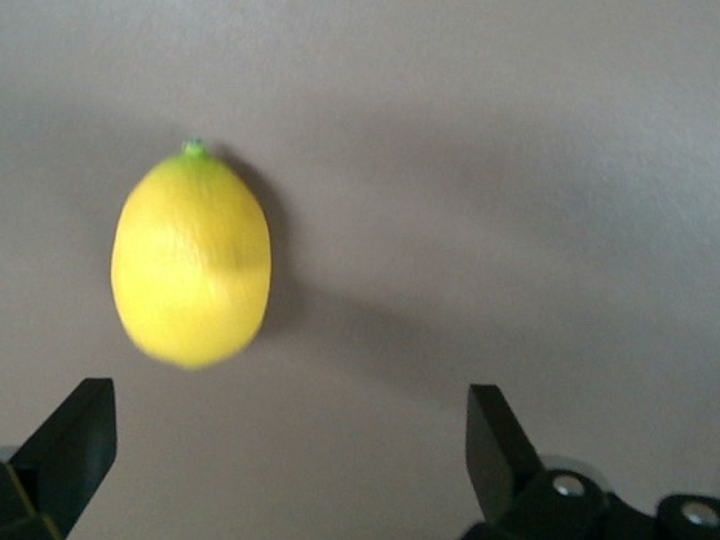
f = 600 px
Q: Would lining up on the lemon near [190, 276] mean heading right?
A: nope
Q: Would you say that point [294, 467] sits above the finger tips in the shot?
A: nope
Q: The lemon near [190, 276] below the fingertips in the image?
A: nope
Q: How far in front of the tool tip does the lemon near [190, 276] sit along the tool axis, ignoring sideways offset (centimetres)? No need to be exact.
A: 5
